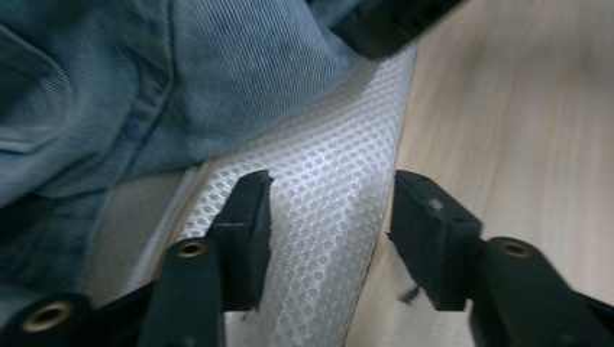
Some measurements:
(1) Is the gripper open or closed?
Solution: It is open
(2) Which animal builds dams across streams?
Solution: Beavers build dams across streams.
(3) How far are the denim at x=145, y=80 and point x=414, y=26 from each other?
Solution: ~9.1 centimetres
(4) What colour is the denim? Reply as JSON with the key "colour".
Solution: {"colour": "blue"}
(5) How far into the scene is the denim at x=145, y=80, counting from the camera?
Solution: ~10.9 centimetres
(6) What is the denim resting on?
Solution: A mesh-textured item
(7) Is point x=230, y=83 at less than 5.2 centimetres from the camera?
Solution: nope
